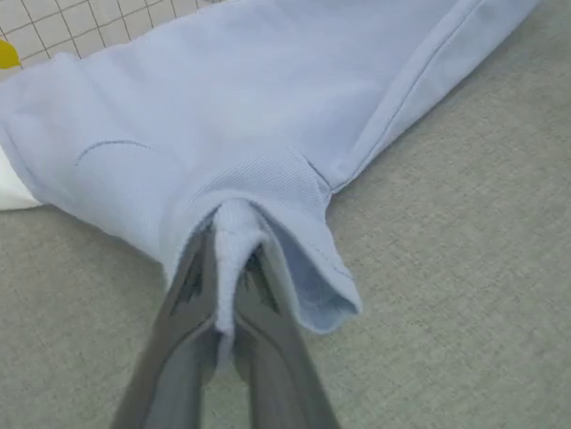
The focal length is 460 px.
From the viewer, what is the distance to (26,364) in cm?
17.4

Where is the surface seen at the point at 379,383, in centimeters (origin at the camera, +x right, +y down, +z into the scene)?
(3.4, 6.3, 17.5)

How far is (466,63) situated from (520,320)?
0.464 feet

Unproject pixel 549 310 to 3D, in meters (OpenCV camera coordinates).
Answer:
(0.103, 0.038, 0.196)

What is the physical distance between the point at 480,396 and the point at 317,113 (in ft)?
0.460

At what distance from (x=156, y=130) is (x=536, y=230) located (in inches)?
7.00

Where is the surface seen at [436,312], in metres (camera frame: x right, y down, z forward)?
(0.059, 0.039, 0.192)

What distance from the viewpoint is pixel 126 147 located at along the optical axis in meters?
0.197

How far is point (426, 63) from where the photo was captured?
0.247 metres

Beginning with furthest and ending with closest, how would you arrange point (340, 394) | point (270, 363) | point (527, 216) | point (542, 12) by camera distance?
1. point (542, 12)
2. point (527, 216)
3. point (340, 394)
4. point (270, 363)

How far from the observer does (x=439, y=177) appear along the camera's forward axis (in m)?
0.232

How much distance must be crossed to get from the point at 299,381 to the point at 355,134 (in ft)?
0.591

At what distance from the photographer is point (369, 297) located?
0.194 m

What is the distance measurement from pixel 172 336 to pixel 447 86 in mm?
227

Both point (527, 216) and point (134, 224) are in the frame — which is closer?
point (134, 224)

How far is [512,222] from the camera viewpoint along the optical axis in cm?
21.8

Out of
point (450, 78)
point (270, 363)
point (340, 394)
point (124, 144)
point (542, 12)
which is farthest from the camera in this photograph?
point (542, 12)

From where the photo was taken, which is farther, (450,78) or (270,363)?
(450,78)

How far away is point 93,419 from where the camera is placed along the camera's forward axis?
0.163 m

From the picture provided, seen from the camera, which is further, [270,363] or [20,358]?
[20,358]

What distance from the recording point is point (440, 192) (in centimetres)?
22.7

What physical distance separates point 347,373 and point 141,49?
21.3cm

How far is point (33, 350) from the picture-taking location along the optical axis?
0.583 feet
